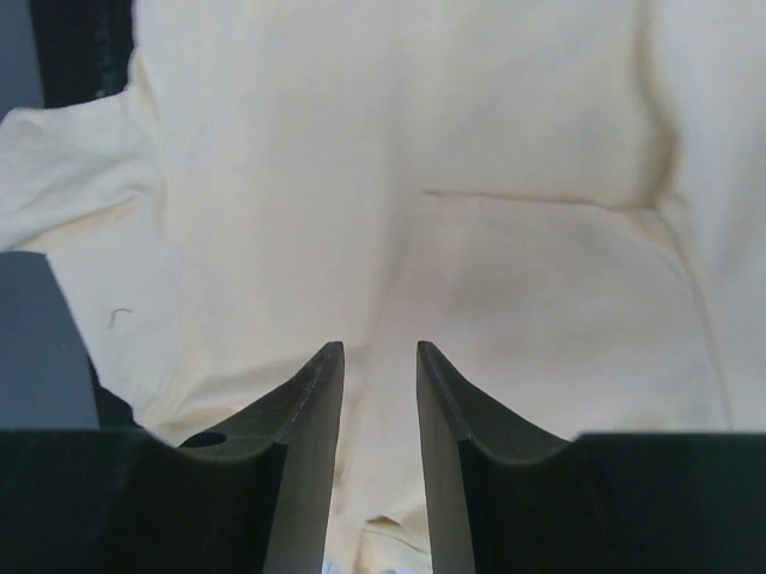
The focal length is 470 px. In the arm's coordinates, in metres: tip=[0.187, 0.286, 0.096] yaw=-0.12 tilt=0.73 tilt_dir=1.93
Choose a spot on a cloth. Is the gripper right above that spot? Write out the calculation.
Cloth: at (520, 184)
Where the gripper would land: (447, 294)
Gap right in the picture ~ 0.031 m
Gap up in the picture ~ 0.051 m
Picture right, in the arm's axes = (cos(yaw), sin(yaw)) = (cos(-0.12), sin(-0.12)) = (0.993, -0.120)
Picture up, in the arm's axes = (-sin(yaw), cos(yaw)) = (0.120, 0.993)
Move = gap right * picture right + gap up * picture up = 0.031 * (0.993, -0.120) + 0.051 * (0.120, 0.993) = (0.037, 0.047) m
New position = tip + move = (0.187, 0.286) + (0.037, 0.047) = (0.224, 0.333) m
Distance to move = sqrt(0.037**2 + 0.047**2) = 0.060 m
Lined up (within 0.02 m)? 0.060 >= 0.02, so no
